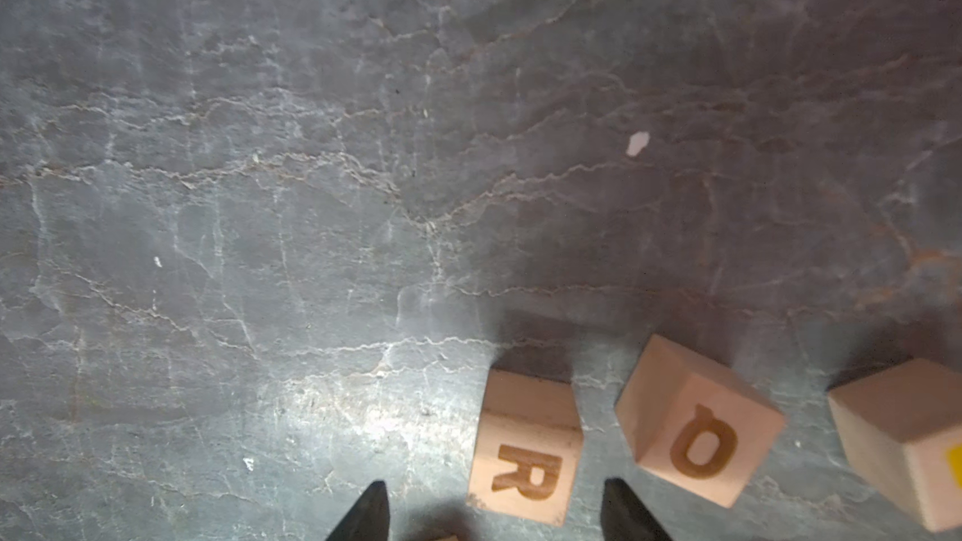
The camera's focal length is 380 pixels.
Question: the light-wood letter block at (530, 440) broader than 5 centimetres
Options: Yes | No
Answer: No

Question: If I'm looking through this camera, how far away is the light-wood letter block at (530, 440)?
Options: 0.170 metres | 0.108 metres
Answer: 0.108 metres

